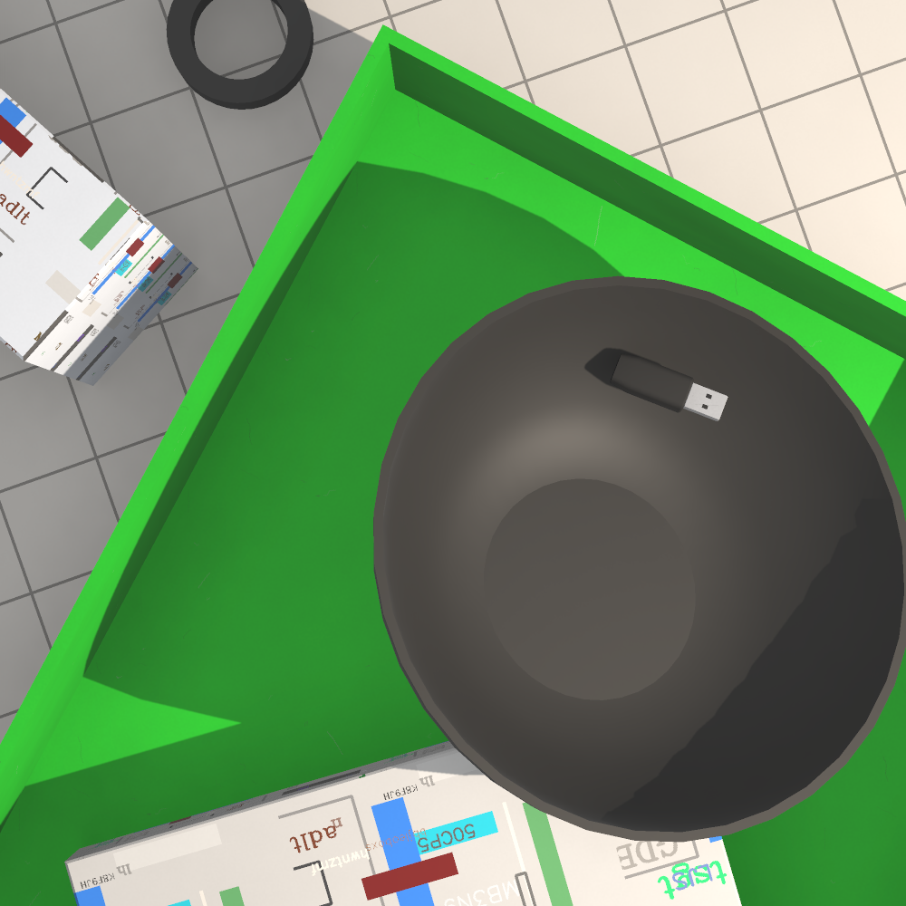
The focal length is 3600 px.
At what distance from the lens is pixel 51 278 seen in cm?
100.3

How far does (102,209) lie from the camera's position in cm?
100.4

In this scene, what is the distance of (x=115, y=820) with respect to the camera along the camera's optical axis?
3.912 feet

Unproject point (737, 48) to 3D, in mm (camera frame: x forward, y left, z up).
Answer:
(1200, -95, 135)

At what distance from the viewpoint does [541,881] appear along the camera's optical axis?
3.757 feet

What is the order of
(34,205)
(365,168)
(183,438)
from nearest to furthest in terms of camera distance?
(34,205) → (183,438) → (365,168)

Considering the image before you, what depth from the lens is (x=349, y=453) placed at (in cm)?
119.4

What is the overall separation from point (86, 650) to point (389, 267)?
0.536 feet

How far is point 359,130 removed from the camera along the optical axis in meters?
1.139

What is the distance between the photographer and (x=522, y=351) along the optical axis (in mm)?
1124

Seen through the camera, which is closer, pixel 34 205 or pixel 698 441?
pixel 34 205

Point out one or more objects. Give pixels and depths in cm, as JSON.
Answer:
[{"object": "bowl", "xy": [641, 562], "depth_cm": 115.0}]

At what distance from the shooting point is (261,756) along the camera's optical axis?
46.95 inches

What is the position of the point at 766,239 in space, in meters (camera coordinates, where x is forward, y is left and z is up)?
(1.078, -0.094, 0.064)

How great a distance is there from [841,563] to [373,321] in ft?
0.581

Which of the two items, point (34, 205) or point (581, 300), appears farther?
point (581, 300)

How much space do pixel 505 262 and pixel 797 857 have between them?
0.220 m

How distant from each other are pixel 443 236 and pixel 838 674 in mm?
200
